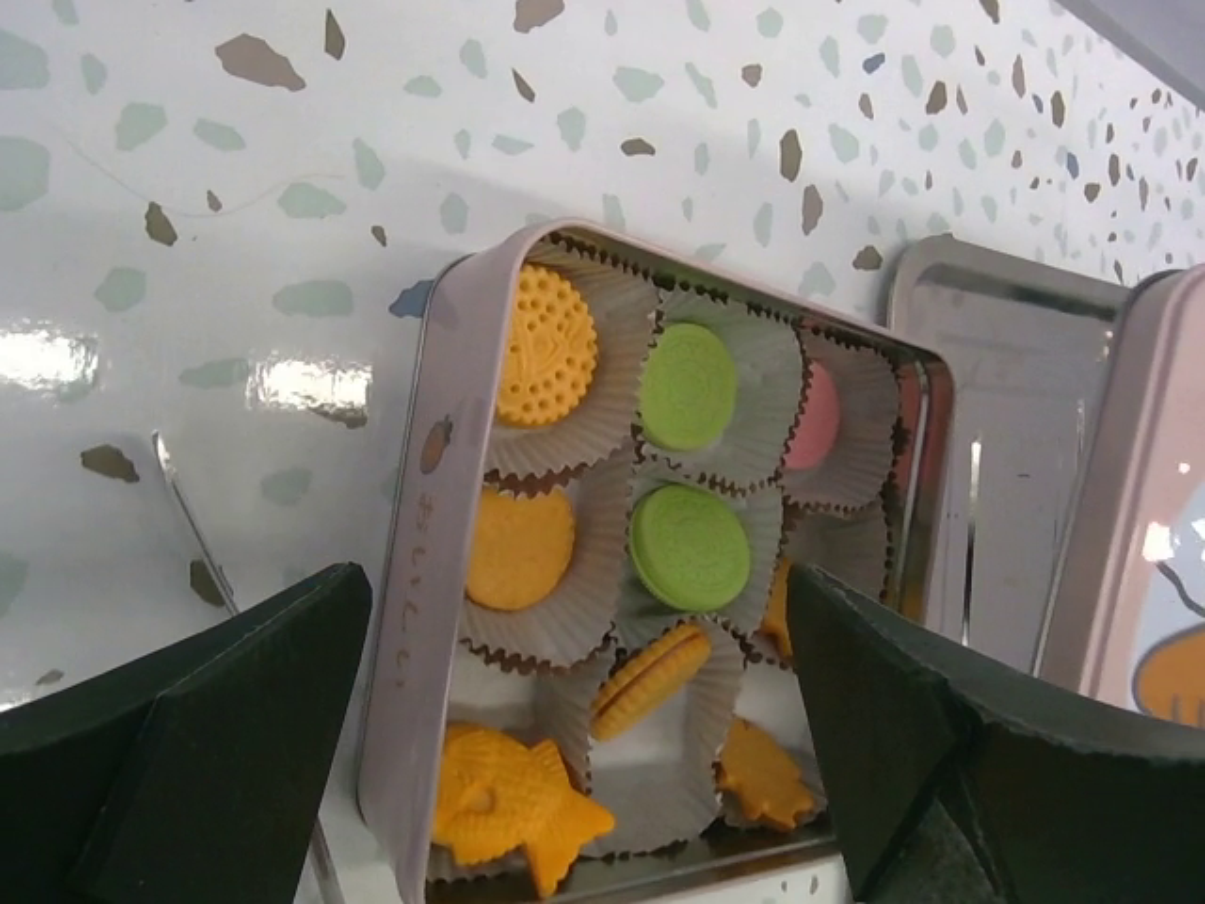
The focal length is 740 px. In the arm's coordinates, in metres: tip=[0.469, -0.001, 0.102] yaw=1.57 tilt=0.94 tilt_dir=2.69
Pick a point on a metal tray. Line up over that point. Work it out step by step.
Metal tray: at (1023, 330)
Spot straight below the gripper: (434, 531)
Gap right in the image ≈ 0.324 m
Gap up in the image ≈ 0.087 m
Image right, in the arm's axes = (cos(yaw), sin(yaw)) = (cos(1.57), sin(1.57)) = (0.001, 1.000)
Image up, in the arm's axes = (-sin(yaw), cos(yaw)) = (-1.000, 0.001)
Move = gap right * image right + gap up * image up = 0.324 * (0.001, 1.000) + 0.087 * (-1.000, 0.001) = (-0.087, 0.324) m
New position = tip + move = (0.469, -0.001) + (-0.087, 0.324) = (0.382, 0.323) m
Distance to move = sqrt((-0.087)^2 + 0.324^2) = 0.335 m
Lined up before the move (within 0.02 m)? 0.335 >= 0.02, so no
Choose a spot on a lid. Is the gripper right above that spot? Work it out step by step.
Lid: at (1123, 641)
Spot straight below the gripper: (434, 531)
Gap right in the image ≈ 0.102 m
Gap up in the image ≈ -0.014 m
Image right, in the arm's axes = (cos(yaw), sin(yaw)) = (cos(1.57), sin(1.57)) = (0.001, 1.000)
Image up, in the arm's axes = (-sin(yaw), cos(yaw)) = (-1.000, 0.001)
Move = gap right * image right + gap up * image up = 0.102 * (0.001, 1.000) + (-0.014) * (-1.000, 0.001) = (0.014, 0.102) m
New position = tip + move = (0.469, -0.001) + (0.014, 0.102) = (0.483, 0.101) m
Distance to move = sqrt(0.014^2 + 0.102^2) = 0.103 m
Lined up (within 0.02 m)? 0.103 >= 0.02, so no
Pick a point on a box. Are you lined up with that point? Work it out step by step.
Box: at (465, 311)
Spot straight below the gripper: (434, 531)
Gap right in the image ≈ -0.003 m
Gap up in the image ≈ 0.061 m
Image right, in the arm's axes = (cos(yaw), sin(yaw)) = (cos(1.57), sin(1.57)) = (0.001, 1.000)
Image up, in the arm's axes = (-sin(yaw), cos(yaw)) = (-1.000, 0.001)
Move = gap right * image right + gap up * image up = -0.003 * (0.001, 1.000) + 0.061 * (-1.000, 0.001) = (-0.061, -0.003) m
New position = tip + move = (0.469, -0.001) + (-0.061, -0.003) = (0.408, -0.004) m
Distance to move = sqrt((-0.061)^2 + (-0.003)^2) = 0.061 m
Lined up (within 0.02 m)? 0.061 >= 0.02, so no
